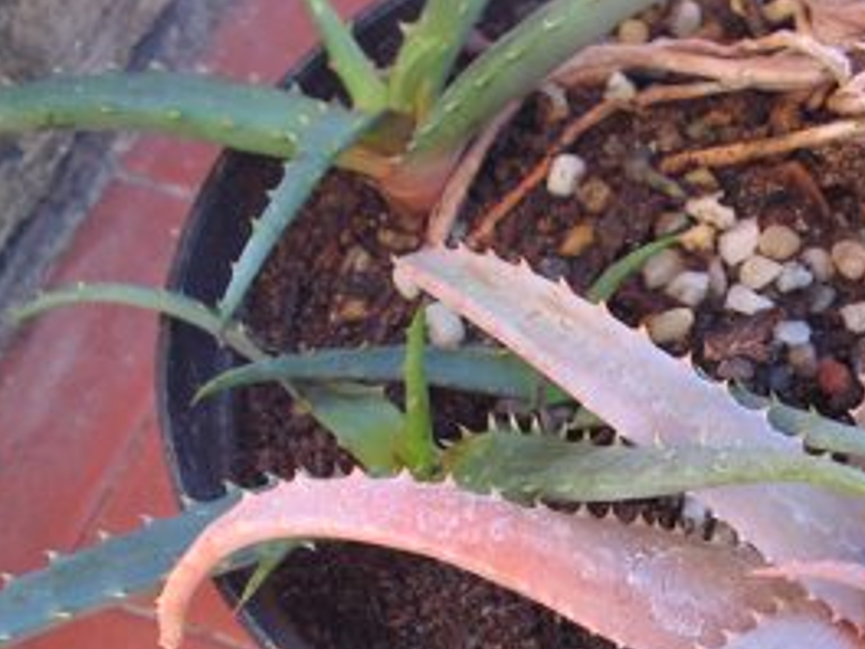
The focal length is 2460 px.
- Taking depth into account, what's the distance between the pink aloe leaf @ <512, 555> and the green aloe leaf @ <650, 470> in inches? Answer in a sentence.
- My estimate is 1.3 inches.
